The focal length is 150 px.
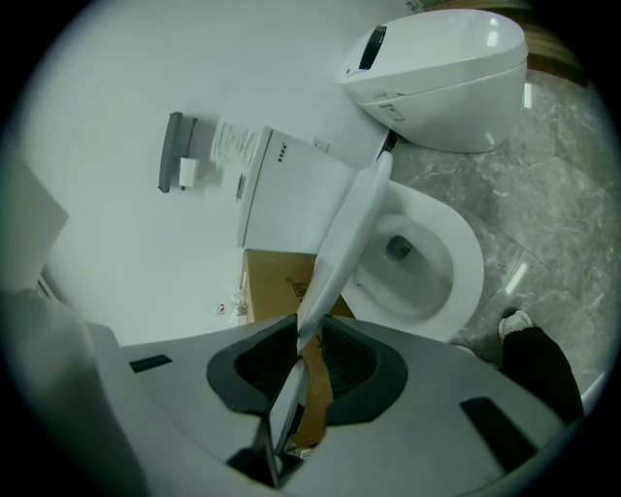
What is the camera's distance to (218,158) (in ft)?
0.99

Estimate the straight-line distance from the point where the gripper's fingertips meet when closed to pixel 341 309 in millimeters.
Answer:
573

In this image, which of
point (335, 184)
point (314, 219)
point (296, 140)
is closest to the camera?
point (296, 140)

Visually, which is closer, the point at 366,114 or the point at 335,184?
the point at 335,184

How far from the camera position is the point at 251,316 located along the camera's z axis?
488mm

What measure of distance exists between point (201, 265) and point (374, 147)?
116.1cm

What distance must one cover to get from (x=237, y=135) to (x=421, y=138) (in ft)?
2.45

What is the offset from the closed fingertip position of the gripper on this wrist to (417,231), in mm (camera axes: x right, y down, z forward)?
(227, -83, 156)

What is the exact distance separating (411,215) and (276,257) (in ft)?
2.19

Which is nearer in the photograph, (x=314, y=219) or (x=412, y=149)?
(x=314, y=219)

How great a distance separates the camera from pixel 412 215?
0.896 feet

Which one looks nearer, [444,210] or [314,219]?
[444,210]

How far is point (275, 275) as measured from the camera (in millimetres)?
669

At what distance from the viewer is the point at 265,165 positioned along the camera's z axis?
0.33 metres

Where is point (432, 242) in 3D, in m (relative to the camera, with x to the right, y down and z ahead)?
(0.237, -0.008, 0.239)

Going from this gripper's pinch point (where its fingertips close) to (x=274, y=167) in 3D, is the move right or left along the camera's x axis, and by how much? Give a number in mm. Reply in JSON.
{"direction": "left", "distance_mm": 87}

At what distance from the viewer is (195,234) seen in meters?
0.60

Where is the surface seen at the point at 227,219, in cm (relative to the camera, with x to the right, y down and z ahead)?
(-39.4, -12.5, 63.3)

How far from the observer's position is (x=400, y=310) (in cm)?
28.3

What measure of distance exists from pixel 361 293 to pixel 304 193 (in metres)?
0.33

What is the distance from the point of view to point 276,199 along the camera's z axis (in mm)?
395

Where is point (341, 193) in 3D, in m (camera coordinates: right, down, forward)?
(0.097, -0.169, 0.451)

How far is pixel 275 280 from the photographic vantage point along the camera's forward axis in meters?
0.64

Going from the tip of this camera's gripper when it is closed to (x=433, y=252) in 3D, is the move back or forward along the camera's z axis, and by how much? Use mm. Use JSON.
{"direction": "forward", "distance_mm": 130}

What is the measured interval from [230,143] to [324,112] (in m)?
0.49

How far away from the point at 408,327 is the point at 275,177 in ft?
1.58

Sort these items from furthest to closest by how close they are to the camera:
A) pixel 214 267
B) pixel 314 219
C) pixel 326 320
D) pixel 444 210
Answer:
pixel 214 267 > pixel 314 219 > pixel 444 210 > pixel 326 320
